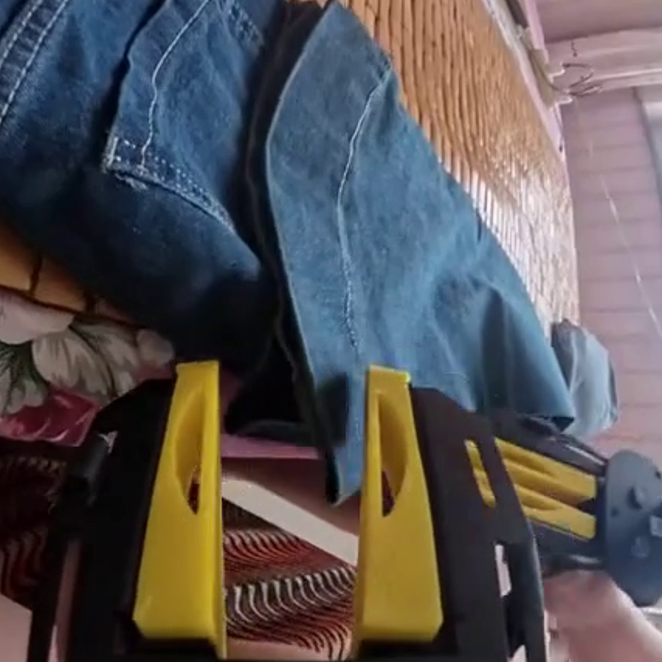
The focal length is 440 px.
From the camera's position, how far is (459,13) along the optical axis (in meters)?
0.708

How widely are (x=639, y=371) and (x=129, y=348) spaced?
2.233 meters

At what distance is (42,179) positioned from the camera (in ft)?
0.427

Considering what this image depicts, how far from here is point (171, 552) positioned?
66 millimetres

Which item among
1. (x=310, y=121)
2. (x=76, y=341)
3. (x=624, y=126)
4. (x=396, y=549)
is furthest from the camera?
(x=624, y=126)

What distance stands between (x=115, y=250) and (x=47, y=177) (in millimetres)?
40

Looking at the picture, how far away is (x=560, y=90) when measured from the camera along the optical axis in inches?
54.44

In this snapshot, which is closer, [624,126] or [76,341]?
[76,341]

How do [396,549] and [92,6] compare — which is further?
[92,6]

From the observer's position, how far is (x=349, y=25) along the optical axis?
0.273 metres

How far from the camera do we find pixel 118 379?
204 mm

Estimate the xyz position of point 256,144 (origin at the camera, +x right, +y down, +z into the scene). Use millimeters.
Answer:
(-40, -104, 230)

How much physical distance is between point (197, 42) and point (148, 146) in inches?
3.43

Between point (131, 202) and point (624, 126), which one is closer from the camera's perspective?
point (131, 202)

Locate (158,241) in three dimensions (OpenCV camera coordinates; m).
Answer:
(-0.068, -0.037, 0.165)

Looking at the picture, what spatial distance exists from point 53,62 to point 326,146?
0.168 metres

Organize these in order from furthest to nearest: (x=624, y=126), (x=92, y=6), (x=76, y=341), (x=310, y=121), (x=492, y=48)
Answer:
(x=624, y=126) → (x=492, y=48) → (x=310, y=121) → (x=76, y=341) → (x=92, y=6)

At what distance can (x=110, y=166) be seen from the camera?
5.50 inches

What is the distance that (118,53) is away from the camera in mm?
150

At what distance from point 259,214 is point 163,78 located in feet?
0.275

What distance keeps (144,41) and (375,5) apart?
0.415 meters

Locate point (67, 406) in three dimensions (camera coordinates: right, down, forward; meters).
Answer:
(-0.132, 0.037, 0.193)

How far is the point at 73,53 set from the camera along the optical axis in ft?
0.423
